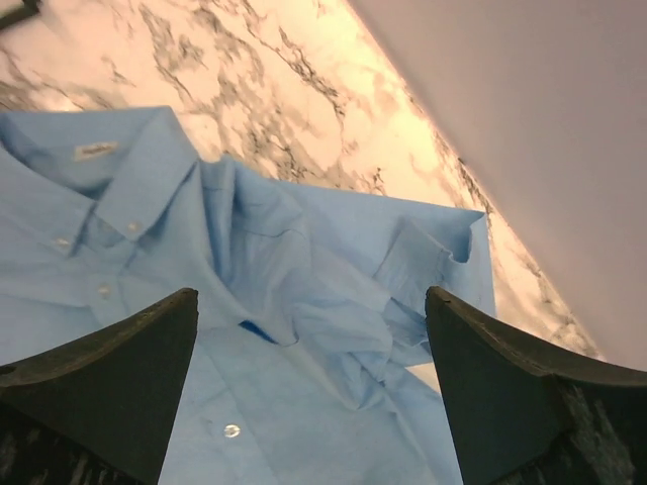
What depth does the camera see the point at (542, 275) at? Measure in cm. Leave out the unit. 43.5
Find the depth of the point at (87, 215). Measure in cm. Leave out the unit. 29.3
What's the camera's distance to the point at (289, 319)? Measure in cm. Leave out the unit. 26.3
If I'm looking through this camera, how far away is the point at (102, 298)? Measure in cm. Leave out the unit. 28.2
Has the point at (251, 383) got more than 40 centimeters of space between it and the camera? No.
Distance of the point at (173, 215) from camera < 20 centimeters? No.
